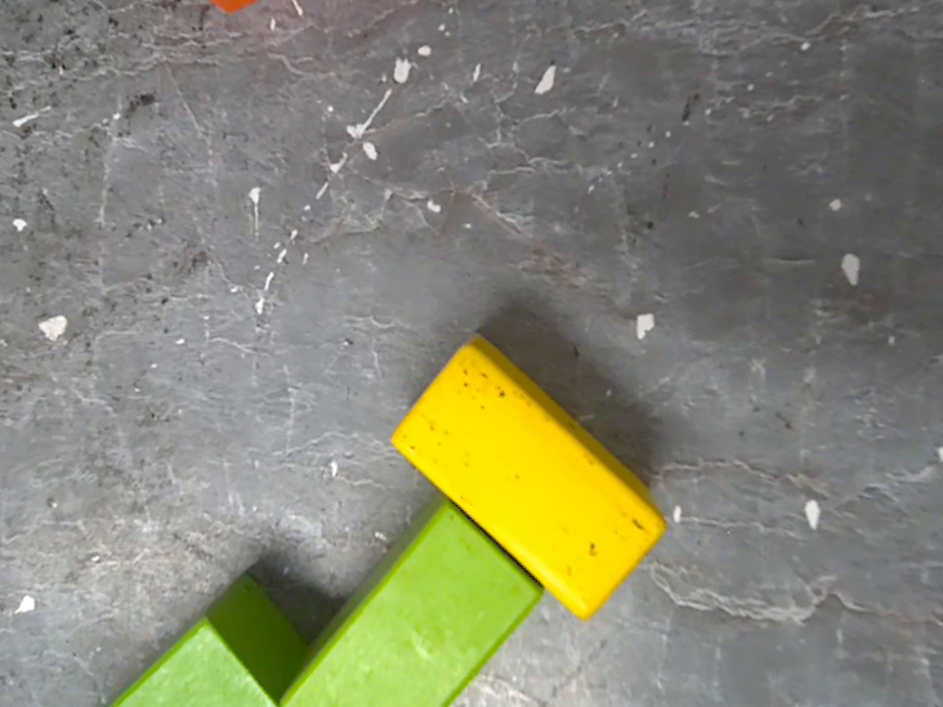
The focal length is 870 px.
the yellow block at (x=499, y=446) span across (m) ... 0.03
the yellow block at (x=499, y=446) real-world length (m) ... 0.06
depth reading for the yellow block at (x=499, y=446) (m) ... 0.19
